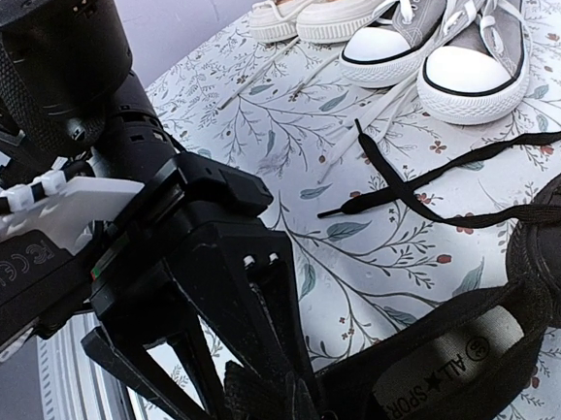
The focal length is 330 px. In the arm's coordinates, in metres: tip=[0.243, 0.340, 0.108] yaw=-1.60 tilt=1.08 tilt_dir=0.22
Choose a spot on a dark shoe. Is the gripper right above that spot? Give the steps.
Dark shoe: pixel (545, 250)
Going straight down, the gripper lands at: (283, 392)
Offset right in the picture ≈ 0.114 m
Offset up in the picture ≈ 0.046 m
Picture right, in the arm's axes = (cos(yaw), sin(yaw)) = (cos(-1.60), sin(-1.60)) = (-0.029, -1.000)
Picture up, in the arm's axes = (-sin(yaw), cos(yaw)) = (1.000, -0.029)
Move = offset right · picture right + offset up · picture up = 0.114 · (-0.029, -1.000) + 0.046 · (1.000, -0.029) = (0.043, -0.115) m
New position = tip + move = (0.243, 0.340) + (0.043, -0.115) = (0.286, 0.225) m
Length of the move = √(0.043² + (-0.115)²) = 0.123 m
Lined up (within 0.02 m)? 0.123 ≥ 0.02, so no
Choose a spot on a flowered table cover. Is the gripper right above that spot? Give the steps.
Flowered table cover: pixel (378, 269)
Going straight down, the gripper lands at: (283, 392)
Offset right in the picture ≈ 0.023 m
Offset up in the picture ≈ 0.081 m
Picture right, in the arm's axes = (cos(yaw), sin(yaw)) = (cos(-1.60), sin(-1.60)) = (-0.029, -1.000)
Picture up, in the arm's axes = (-sin(yaw), cos(yaw)) = (1.000, -0.029)
Move = offset right · picture right + offset up · picture up = 0.023 · (-0.029, -1.000) + 0.081 · (1.000, -0.029) = (0.080, -0.025) m
New position = tip + move = (0.243, 0.340) + (0.080, -0.025) = (0.323, 0.315) m
Length of the move = √(0.080² + (-0.025)²) = 0.084 m
Lined up (within 0.02 m)? 0.084 ≥ 0.02, so no
